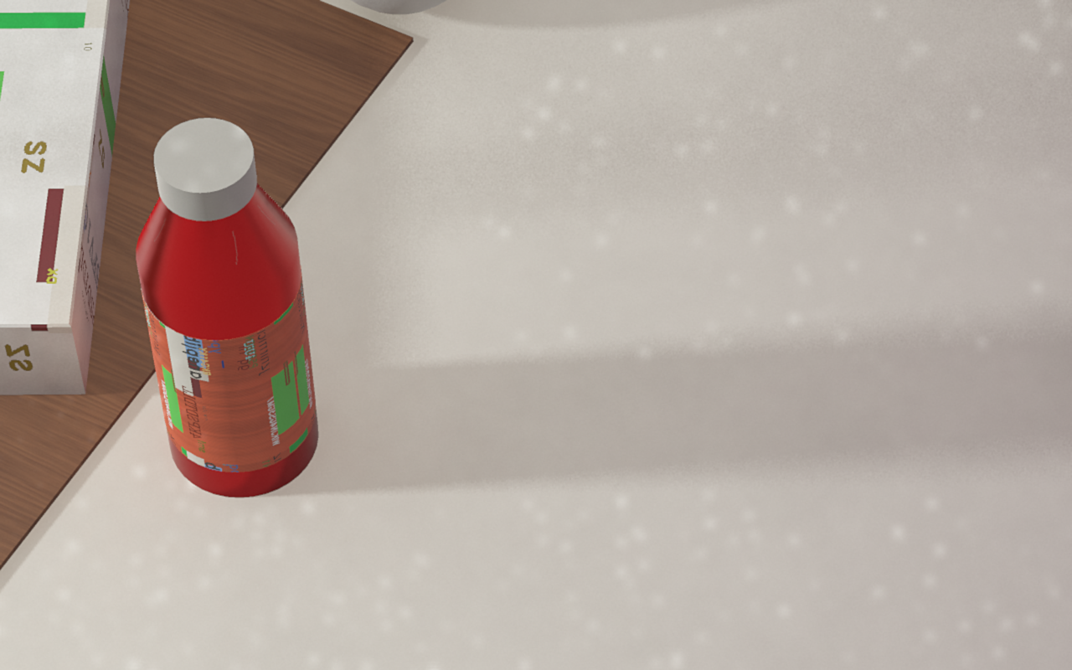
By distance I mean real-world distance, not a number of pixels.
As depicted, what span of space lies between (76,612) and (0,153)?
0.172m

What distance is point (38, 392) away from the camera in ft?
3.290

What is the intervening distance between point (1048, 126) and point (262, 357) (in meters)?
0.327

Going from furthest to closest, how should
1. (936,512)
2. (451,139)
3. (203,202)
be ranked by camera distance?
(451,139) > (936,512) > (203,202)

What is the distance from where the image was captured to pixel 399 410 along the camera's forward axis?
100.3 cm

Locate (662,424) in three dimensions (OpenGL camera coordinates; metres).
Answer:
(0.043, -0.030, -0.998)

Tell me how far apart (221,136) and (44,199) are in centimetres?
14.2

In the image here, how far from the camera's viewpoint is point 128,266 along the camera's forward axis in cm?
103.9

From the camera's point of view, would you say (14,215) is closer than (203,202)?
No

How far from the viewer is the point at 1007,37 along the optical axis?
1.109 metres

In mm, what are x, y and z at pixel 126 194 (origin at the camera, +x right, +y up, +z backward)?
(-148, 51, -1060)

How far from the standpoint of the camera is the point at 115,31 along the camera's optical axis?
1.082 m

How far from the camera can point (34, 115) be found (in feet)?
3.385

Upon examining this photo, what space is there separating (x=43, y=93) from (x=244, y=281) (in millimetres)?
177

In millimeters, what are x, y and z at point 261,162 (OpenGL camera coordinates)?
(-100, 63, -1069)

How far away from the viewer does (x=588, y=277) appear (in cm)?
103.8

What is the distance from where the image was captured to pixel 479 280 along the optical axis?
1.038m

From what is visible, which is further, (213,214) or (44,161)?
(44,161)

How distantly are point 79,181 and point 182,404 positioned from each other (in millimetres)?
109

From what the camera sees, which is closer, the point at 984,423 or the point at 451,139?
the point at 984,423

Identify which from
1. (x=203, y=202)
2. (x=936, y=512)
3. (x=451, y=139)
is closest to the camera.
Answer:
(x=203, y=202)

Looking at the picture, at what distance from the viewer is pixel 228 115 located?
3.555 feet

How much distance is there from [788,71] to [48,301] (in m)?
0.297
